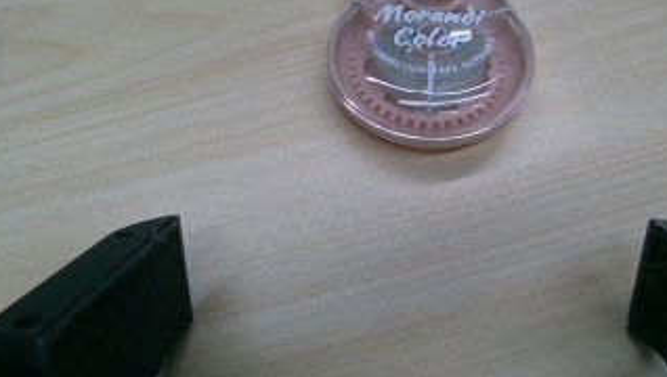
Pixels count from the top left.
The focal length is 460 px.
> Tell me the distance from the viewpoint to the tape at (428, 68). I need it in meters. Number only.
0.108
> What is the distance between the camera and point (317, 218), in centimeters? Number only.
10.8
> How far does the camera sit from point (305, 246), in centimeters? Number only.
10.5
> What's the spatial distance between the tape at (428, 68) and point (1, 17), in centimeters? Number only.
13.2
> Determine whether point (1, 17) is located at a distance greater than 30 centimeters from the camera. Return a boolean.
false
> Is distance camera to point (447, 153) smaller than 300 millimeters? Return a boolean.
true
